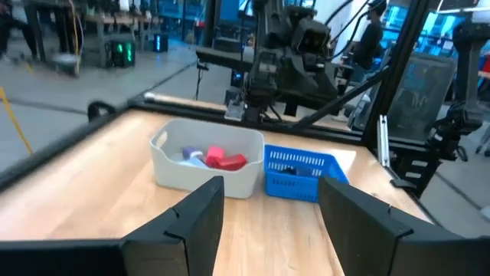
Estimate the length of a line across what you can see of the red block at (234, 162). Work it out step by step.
Actual size: about 5.9 cm
Edges: (216, 167), (246, 160)
Size in pixels = sqrt((246 - 216)^2 + (167 - 160)^2) = 31 px
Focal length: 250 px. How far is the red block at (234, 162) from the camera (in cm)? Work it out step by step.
Depth = focal length * actual size / size in pixels = 250 * 5.9 / 31 = 47.6 cm
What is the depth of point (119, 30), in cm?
455.7
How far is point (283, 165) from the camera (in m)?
0.54
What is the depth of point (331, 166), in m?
0.52
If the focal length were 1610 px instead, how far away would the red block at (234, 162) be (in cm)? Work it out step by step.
Depth = focal length * actual size / size in pixels = 1610 * 5.9 / 31 = 306.4 cm
